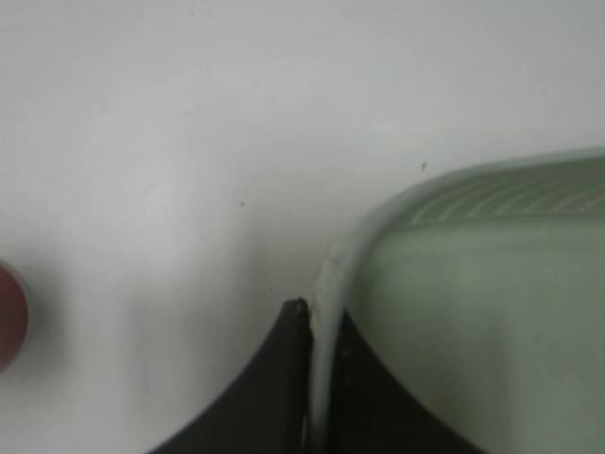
Going straight from the spot at pixel (383, 93) to the basket at (492, 285) covers 4.0 inches.
By my estimate, the basket at (492, 285) is 8.1 inches from the camera.
The distance from the camera to the spot at pixel (383, 93) comes out to 8.7 inches.
Out of the spot at pixel (232, 434) and the spot at pixel (140, 302), closest to the camera is the spot at pixel (232, 434).
